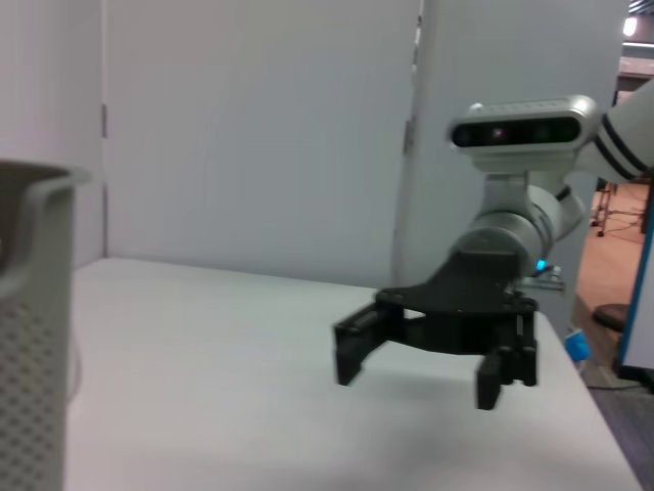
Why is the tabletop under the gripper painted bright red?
It isn't red; the tabletop is white.
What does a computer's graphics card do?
It processes and renders the images that are shown on the screen.
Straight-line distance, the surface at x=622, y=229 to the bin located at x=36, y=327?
174.8 inches
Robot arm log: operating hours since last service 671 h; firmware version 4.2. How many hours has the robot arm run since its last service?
671 h
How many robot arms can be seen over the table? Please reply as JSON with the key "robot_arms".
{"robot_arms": 1}
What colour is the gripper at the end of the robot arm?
The gripper is black.
